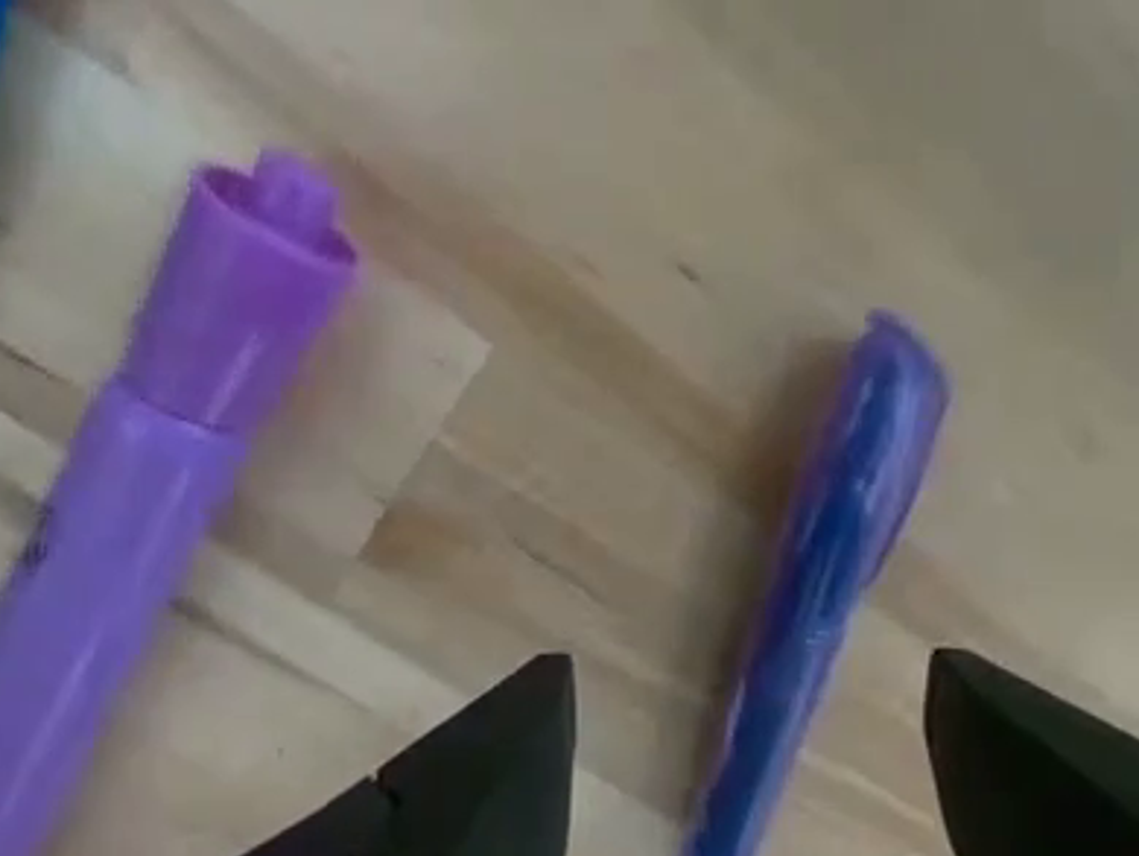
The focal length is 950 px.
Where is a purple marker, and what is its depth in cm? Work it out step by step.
Location: (261, 261)
Edge pixels: (44, 509), (182, 574)
Apparent size = sqrt((182 - 44)^2 + (574 - 509)^2) = 153 px
True size: about 1.8 cm
Distance = focal length * true size / apparent size = 950 * 1.8 / 153 = 11.2 cm
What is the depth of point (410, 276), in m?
0.11
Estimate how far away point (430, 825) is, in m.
0.07
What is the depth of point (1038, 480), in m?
0.12
